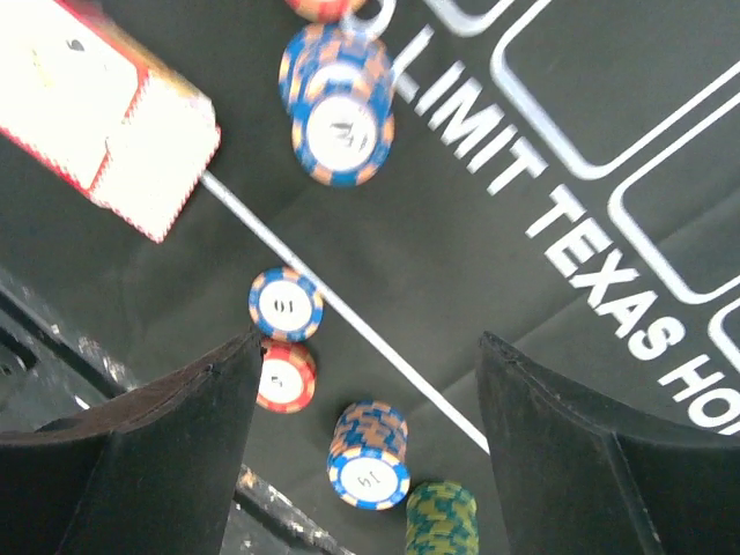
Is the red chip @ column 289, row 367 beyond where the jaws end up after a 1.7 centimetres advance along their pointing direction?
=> yes
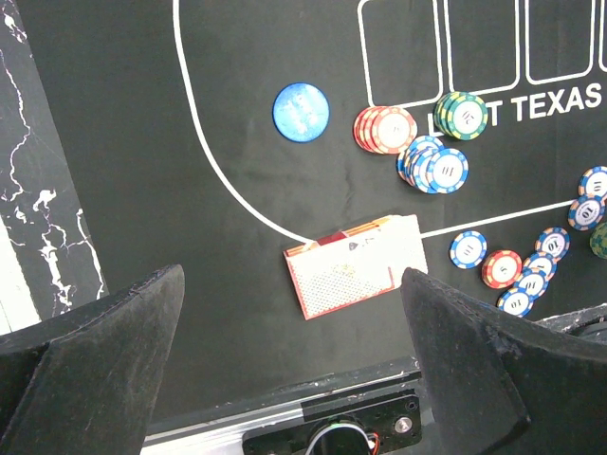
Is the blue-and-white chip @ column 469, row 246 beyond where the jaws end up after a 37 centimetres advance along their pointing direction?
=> no
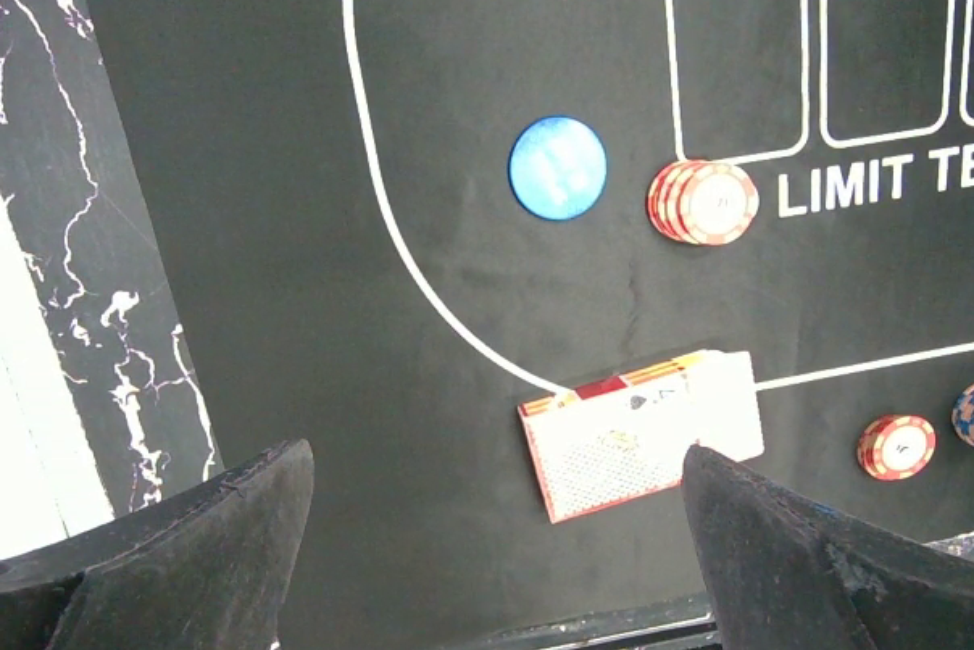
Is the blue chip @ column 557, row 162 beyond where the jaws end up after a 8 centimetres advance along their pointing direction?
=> yes
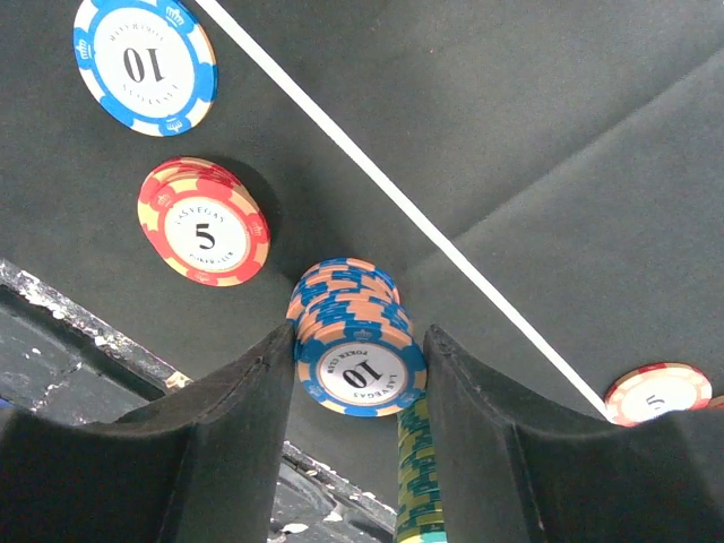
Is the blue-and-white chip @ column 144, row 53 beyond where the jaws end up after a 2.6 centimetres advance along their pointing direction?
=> yes
